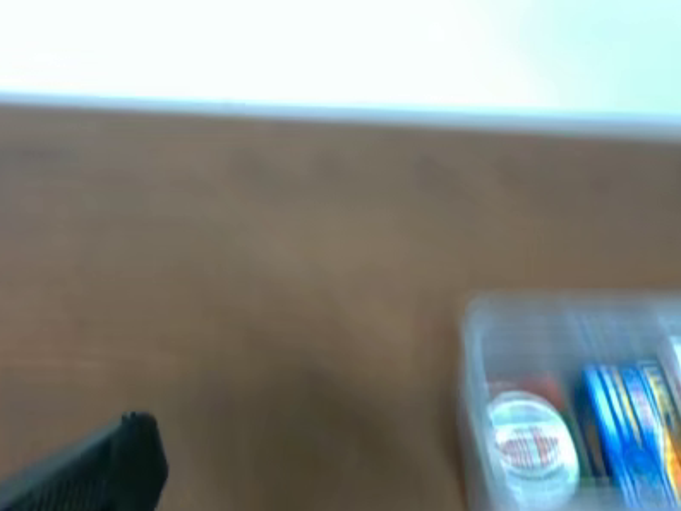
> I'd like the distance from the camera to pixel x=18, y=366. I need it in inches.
About 16.9 in from the camera.
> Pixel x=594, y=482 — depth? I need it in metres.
Looks like 0.360 m.
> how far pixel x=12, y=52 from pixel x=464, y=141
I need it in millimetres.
Close to 480 mm.
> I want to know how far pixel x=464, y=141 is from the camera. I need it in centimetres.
Roughly 64.1 cm.
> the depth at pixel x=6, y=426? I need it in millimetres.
It's about 398 mm away.
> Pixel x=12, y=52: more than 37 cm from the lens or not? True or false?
true
